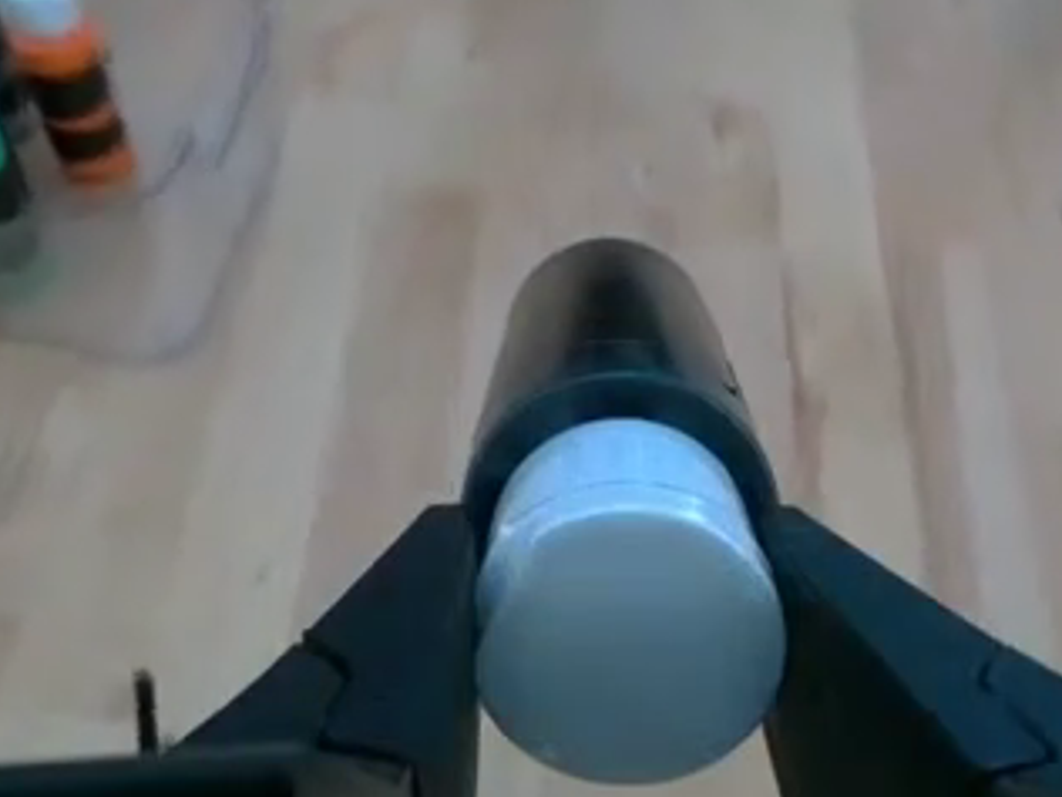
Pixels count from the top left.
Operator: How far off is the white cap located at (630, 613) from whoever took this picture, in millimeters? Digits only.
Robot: 88
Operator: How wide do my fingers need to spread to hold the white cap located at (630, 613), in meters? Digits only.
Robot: 0.024
